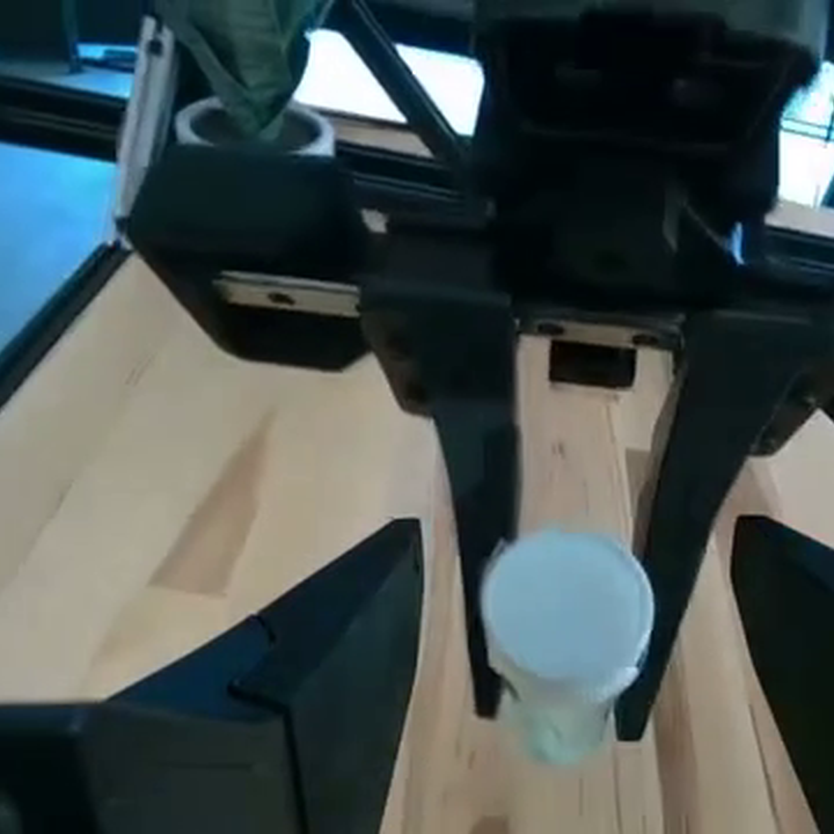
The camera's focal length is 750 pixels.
Query: From the camera's view, does putting your hand on the right side of the potted plant @ (244, 35) and pushing move the potted plant @ (244, 35) toward the white cap @ (564, 594)?
Result: no
Query: Suppose the picture is spun 180°: on which side of the white cap @ (564, 594) does the potted plant @ (244, 35) land, left or right?
Result: right
Query: If the camera may only move in a straight line, which of the white cap @ (564, 594) or the potted plant @ (244, 35) is the longer trip to bump?
Result: the potted plant
